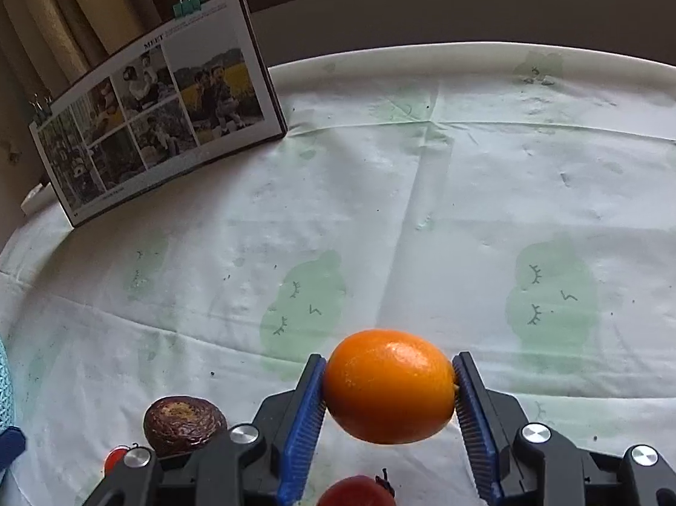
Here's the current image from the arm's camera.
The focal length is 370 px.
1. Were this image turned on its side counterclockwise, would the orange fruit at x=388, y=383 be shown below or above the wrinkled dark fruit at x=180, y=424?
above
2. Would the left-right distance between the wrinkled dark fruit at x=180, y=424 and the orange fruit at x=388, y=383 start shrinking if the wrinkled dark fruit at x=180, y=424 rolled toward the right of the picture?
yes
